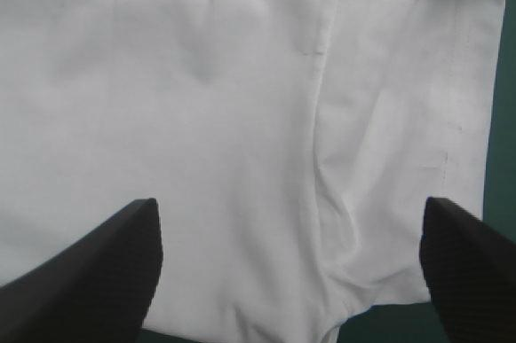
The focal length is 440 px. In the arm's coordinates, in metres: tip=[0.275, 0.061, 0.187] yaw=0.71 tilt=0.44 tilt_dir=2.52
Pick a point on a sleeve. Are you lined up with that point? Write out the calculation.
Sleeve: pixel (453, 81)
Where the gripper would land: (306, 189)
Gap right in the image ≈ 0.072 m
Gap up in the image ≈ 0.056 m
Image right, in the arm's axes = (cos(yaw), sin(yaw)) = (cos(0.71), sin(0.71)) = (0.758, 0.652)
Image up, in the arm's axes = (-sin(yaw), cos(yaw)) = (-0.652, 0.758)
Move = gap right · image right + gap up · image up = 0.072 · (0.758, 0.652) + 0.056 · (-0.652, 0.758) = (0.018, 0.089) m
Goal = tip + move = (0.275, 0.061) + (0.018, 0.089) = (0.293, 0.150) m
Distance to move = √(0.018² + 0.089²) = 0.091 m
Lined up (within 0.02 m)? 0.091 ≥ 0.02, so no
